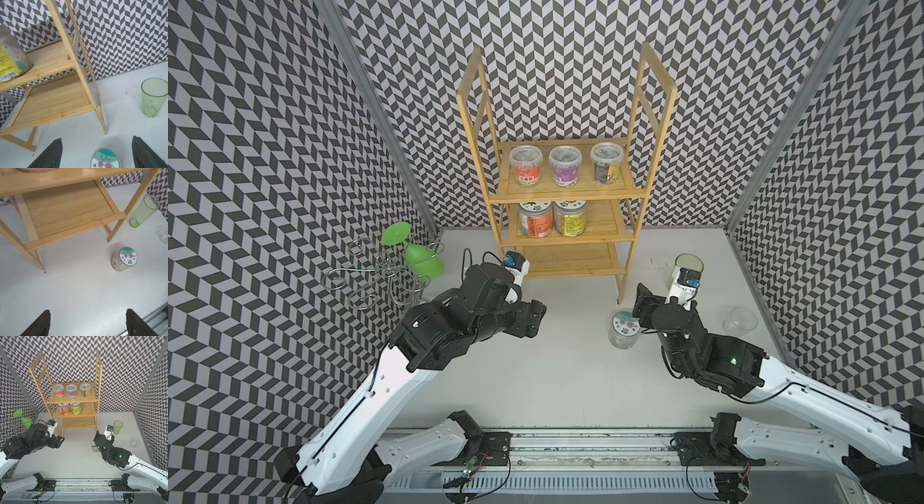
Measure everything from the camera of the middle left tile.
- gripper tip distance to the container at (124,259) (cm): 31.9
